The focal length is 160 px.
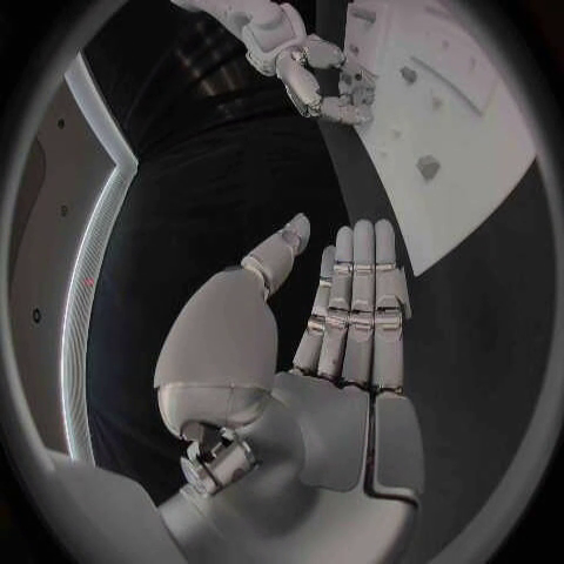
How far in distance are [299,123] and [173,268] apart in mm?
1418

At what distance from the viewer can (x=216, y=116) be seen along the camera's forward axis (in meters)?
1.21

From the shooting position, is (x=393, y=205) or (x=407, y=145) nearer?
(x=407, y=145)

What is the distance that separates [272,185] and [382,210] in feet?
2.63

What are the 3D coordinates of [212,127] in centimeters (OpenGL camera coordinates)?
(-72.0, 123.1, -121.9)

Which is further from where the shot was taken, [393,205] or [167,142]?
[167,142]

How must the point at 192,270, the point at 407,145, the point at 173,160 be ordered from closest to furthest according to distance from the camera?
the point at 407,145
the point at 192,270
the point at 173,160

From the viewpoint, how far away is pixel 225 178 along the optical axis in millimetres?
960

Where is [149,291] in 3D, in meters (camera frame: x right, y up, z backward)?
(-0.712, -0.042, -0.673)

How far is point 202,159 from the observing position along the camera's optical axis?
1067 millimetres

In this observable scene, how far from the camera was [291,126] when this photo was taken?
3.924ft

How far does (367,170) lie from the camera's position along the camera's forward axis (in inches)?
9.99

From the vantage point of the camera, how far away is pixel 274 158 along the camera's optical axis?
100.5 cm

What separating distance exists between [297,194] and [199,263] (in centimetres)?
61.5

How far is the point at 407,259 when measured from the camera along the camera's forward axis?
0.19 metres

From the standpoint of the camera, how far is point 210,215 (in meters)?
0.84

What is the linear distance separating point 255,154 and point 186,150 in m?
0.74

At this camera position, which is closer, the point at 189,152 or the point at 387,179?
the point at 387,179

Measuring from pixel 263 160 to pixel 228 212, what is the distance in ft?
1.42

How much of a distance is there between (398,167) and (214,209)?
3.020ft

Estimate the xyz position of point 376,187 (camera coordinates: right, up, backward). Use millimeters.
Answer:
(162, 133, -237)

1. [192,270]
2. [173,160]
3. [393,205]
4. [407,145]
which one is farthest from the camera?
[173,160]

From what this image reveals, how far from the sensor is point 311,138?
1.12 m
